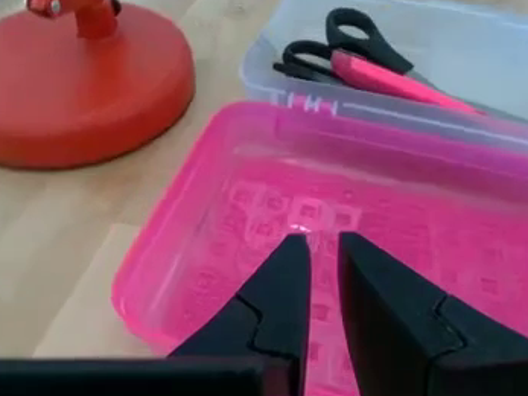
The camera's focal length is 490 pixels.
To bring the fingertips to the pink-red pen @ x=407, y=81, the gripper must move 6.6 centimeters to the right, 0.2 centimeters up and 18.6 centimeters forward.
